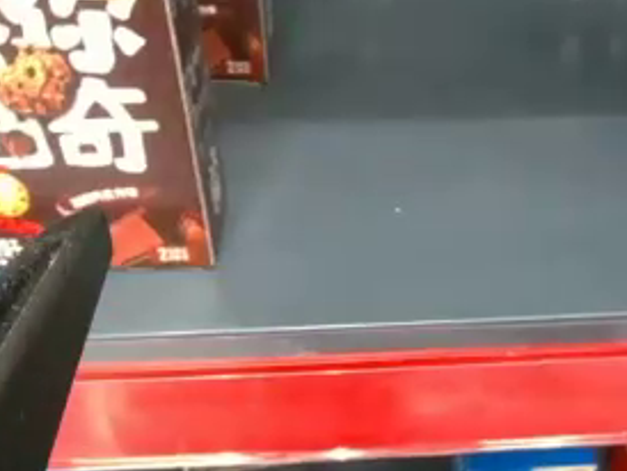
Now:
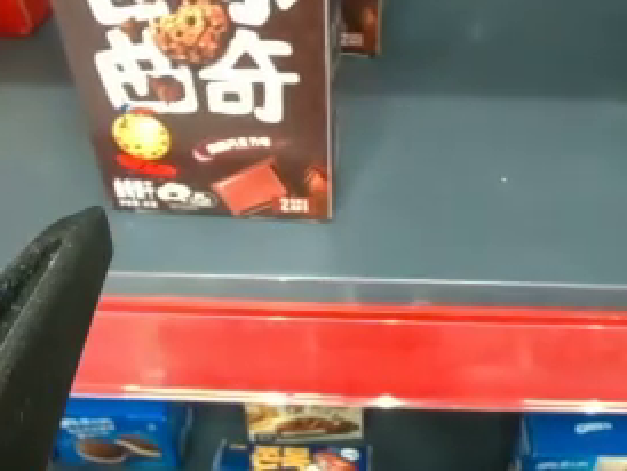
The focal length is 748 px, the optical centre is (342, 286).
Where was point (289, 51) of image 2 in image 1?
[143, 98]
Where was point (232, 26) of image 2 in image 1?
[76, 75]
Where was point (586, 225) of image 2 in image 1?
[482, 254]
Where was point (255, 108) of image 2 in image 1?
[115, 159]
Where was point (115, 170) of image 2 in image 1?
out of view
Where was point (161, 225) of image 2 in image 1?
hidden
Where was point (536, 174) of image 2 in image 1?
[430, 202]
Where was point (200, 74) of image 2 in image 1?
[50, 127]
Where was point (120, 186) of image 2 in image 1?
out of view
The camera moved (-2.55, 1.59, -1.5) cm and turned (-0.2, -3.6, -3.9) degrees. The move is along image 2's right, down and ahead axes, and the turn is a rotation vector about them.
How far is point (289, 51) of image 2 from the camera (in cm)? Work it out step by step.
Same point in image 1: (143, 98)
Lens distortion: small
Without the rotation = (143, 98) rotated by (0.2, 3.6, 3.9) degrees = (205, 87)
Disparity in x = 205 - 289 = -84 px
Pixels from centre = 205 - 342 = -137 px
Depth = (focal length × move right - pixels from centre × move ahead) / disparity = (748 × (-2.55) - (-137) × (-1.5)) / (-84) = (-1907.4 - 205.5) / (-84) = -2112.9 / (-84) = 25.2 cm
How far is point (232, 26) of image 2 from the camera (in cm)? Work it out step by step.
Same point in image 1: (76, 75)
Lens distortion: small
Without the rotation = (76, 75) rotated by (0.2, 3.6, 3.9) degrees = (142, 61)
Disparity in x = 142 - 232 = -90 px
Pixels from centre = 142 - 342 = -200 px
Depth = (focal length × move right - pixels from centre × move ahead) / disparity = (748 × (-2.55) - (-200) × (-1.5)) / (-90) = (-1907.4 - 300) / (-90) = -2207.4 / (-90) = 24.5 cm
